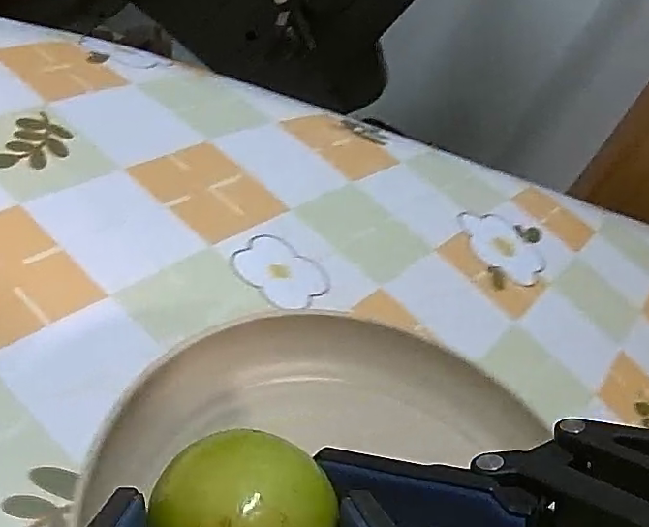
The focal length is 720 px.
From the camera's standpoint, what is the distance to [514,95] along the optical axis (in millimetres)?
1235

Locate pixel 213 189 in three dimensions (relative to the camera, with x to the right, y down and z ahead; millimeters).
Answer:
(-49, -33, 319)

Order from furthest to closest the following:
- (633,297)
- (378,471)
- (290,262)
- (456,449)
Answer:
(633,297)
(290,262)
(456,449)
(378,471)

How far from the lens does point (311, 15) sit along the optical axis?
0.989m

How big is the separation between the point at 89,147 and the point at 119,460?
167 millimetres

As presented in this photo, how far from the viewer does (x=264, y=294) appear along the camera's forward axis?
286 mm

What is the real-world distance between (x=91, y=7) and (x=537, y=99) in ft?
2.494

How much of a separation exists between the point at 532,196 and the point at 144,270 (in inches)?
11.54

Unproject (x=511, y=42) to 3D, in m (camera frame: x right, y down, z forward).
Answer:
(0.326, -0.382, 1.182)

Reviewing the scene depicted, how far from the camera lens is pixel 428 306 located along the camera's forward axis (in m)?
0.328

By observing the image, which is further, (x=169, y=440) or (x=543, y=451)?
(x=169, y=440)

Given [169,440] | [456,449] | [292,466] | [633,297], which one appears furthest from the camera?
[633,297]

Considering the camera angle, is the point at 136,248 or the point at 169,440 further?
the point at 136,248

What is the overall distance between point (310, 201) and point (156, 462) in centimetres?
17.8

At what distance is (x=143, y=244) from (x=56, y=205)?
0.038m

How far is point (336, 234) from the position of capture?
1.098 ft

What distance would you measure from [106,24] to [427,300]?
41.23 inches

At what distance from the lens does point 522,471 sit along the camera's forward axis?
0.519 ft

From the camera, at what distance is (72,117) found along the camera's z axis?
314mm

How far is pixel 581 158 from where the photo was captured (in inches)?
46.53

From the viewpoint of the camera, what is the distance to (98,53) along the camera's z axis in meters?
0.370

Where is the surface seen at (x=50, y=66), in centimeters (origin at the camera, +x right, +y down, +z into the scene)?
(-13.5, -10.2, 33.9)
